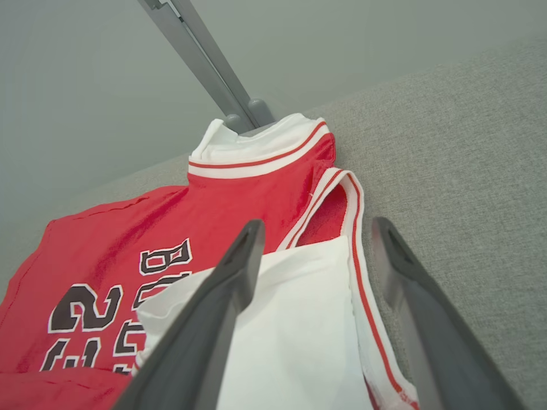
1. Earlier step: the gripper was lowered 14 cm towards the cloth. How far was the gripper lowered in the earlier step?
14 cm
2. Any idea how far point (247, 217) is from point (154, 49)?
0.454m
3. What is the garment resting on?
The garment is lying on a grey, speckled surface.
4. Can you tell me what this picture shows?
A red and white sports jersey with lettering and numbers lies partly folded on a grey surface, with dark gripper fingers in the foreground.
5. how far apart point (255, 66) and the point near (210, 62)
0.085m
6. Depth order question: does point (190, 29) come after point (247, 217) going away from the camera? (yes/no)
yes
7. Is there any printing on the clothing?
Yes, there is.
8. Hey, which is nearer the camera, point (375, 108) or the point near (210, 62)?
point (375, 108)
